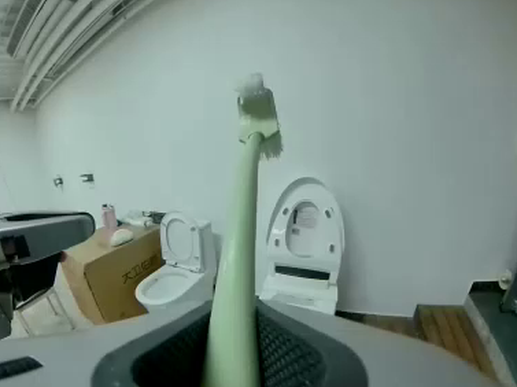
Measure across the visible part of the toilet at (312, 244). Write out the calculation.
Physical size ≈ 42.0 cm
Endpoints: (266, 238), (343, 248)
Size in pixels = sqrt((343 - 266)^2 + (248 - 238)^2) = 78 px
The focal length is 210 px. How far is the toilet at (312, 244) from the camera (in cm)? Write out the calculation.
Distance from the camera = focal length * physical size / size in pixels = 210 * 42.0 / 78 = 113.1 cm
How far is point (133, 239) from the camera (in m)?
1.42
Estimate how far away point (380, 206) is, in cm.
100.6
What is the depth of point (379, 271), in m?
1.08
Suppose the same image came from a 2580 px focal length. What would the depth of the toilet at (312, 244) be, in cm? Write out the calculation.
Distance from the camera = focal length * physical size / size in pixels = 2580 * 42.0 / 78 = 1389.2 cm
